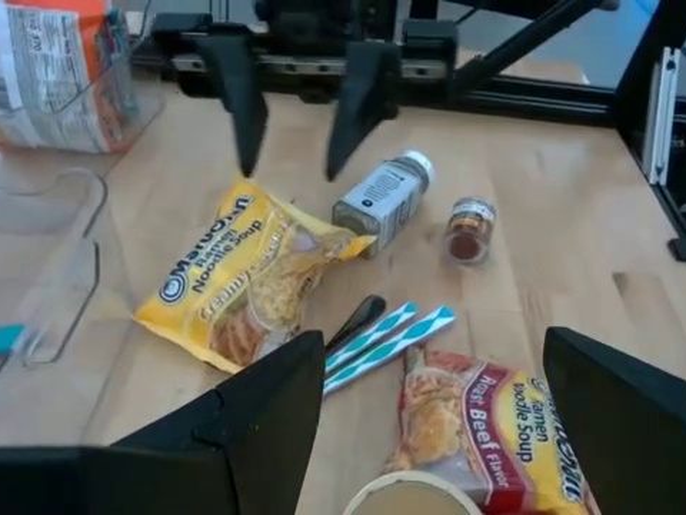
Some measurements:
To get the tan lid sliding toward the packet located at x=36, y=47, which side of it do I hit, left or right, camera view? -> Right
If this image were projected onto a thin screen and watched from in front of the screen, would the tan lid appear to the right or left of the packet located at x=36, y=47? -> Right
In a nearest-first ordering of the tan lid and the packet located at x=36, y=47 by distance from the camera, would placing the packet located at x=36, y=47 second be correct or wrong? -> Correct
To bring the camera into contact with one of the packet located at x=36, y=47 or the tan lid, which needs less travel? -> The tan lid
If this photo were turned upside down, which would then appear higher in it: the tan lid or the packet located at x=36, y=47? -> The tan lid
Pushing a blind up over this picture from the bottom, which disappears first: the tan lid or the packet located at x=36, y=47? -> The tan lid
